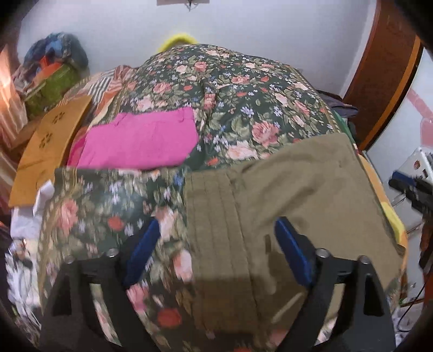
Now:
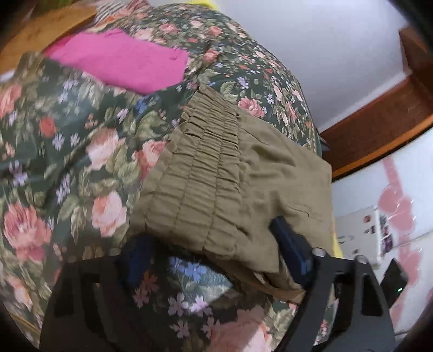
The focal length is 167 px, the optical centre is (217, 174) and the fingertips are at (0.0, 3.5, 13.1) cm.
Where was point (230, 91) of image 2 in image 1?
[241, 125]
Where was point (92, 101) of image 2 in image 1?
[139, 193]
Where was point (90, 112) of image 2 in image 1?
[142, 200]
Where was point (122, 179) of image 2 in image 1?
[186, 240]
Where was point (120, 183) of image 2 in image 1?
[186, 243]
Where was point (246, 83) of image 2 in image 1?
[250, 110]
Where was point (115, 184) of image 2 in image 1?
[182, 244]
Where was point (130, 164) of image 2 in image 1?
[188, 227]
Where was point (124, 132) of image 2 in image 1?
[175, 205]
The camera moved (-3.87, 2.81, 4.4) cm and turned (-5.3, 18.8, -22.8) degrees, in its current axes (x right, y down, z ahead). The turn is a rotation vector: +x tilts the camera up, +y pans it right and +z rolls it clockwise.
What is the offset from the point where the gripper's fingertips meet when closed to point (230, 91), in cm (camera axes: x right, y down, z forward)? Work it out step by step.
In image 1: (241, 125)
Lens distortion: small
Without the rotation = (241, 125) rotated by (5.3, -18.8, 22.8) degrees = (208, 111)
Parallax in x = 208 - 230 = -22 px
Pixels from centre = 208 - 217 = -9 px
Depth = (focal length · move right - pixels from centre · move ahead) / parallax = (167 · (-3.87) - (-9) · 4.4) / (-22) = (-646.29 - (-39.6)) / (-22) = -606.69 / (-22) = 27.6 cm
Right of the camera ≈ 2.4 cm
Down from the camera ≈ -15.2 cm
Offset = (right, down, depth) - fingertips = (2.4, -15.2, 27.6) - (0.0, 3.5, 13.1) = (2.4, -18.7, 14.5) cm
Between the fingers? no
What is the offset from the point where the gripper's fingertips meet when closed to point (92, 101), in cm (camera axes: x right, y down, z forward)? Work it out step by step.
In image 1: (139, 193)
Lens distortion: too large to triangulate
Depth by eye ≈ 13.0 cm
Right of the camera ≈ -13.7 cm
Down from the camera ≈ -7.9 cm
Offset = (right, down, depth) - fingertips = (-13.7, -7.9, 13.0) - (0.0, 3.5, 13.1) = (-13.7, -11.4, -0.1) cm
Between the fingers? no
